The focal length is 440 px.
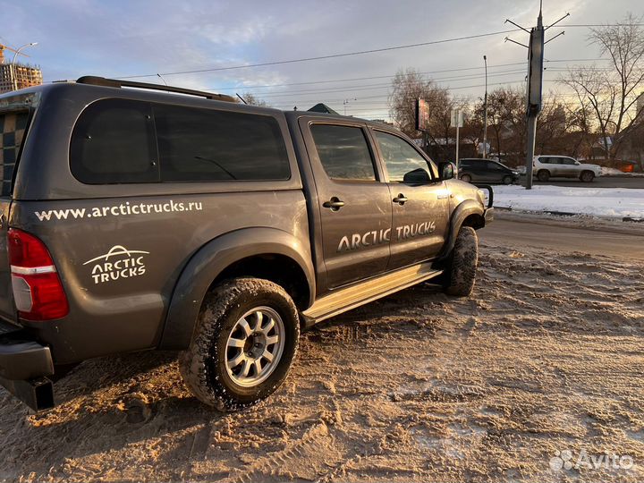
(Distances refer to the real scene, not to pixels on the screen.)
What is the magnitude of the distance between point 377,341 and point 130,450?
2.09 metres

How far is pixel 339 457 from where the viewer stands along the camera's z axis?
7.72 feet

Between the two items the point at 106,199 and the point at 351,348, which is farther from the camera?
the point at 351,348

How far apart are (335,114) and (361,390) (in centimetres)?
222

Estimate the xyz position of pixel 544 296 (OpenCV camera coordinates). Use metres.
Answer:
(2.45, 0.61, 4.90)

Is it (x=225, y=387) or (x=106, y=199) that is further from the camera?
(x=225, y=387)

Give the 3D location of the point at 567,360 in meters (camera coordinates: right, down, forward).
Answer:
(1.88, 0.91, 3.40)

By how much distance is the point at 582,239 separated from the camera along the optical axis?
28.6ft

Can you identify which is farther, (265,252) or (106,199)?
(265,252)

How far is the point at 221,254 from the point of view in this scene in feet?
8.38

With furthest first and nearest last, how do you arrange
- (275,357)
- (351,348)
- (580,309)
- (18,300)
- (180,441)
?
(580,309), (351,348), (275,357), (180,441), (18,300)

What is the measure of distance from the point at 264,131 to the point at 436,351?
2.18m

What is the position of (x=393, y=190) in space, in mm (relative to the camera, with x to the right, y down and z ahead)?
(629, -447, 3924)

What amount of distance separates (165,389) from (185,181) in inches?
58.0

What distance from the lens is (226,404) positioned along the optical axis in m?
2.66

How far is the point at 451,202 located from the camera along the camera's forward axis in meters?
4.70

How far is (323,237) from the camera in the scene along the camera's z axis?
10.7 ft

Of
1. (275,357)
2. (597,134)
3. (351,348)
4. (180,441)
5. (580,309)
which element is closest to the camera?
(180,441)

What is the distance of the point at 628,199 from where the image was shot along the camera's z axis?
49.3ft

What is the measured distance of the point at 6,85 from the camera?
150ft

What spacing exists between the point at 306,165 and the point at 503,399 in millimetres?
2062

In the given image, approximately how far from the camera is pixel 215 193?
261 centimetres

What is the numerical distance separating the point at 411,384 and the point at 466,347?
83 centimetres
